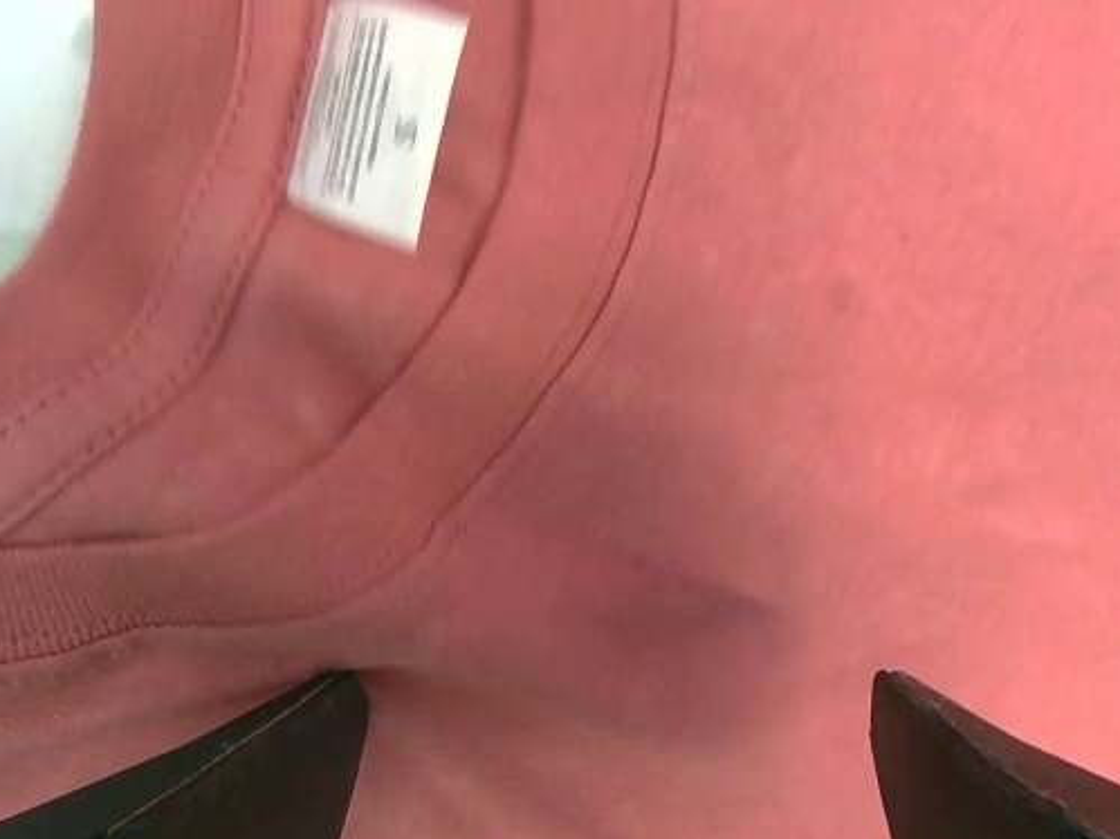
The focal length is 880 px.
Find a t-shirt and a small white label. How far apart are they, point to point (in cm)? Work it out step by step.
T-shirt: at (813, 346), depth ≈ 16.8 cm
Small white label: at (389, 57), depth ≈ 12.5 cm
Offset in the image plane ≈ 7.6 cm
Depth offset = 16.8 - 12.5 = 4.3 cm
Straight-line distance = √(offset in the image plane² + depth offset²) = √(7.6² + 4.3²) = 8.7 cm
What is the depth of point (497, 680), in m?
0.167
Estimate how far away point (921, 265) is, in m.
0.172
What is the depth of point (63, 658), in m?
0.144
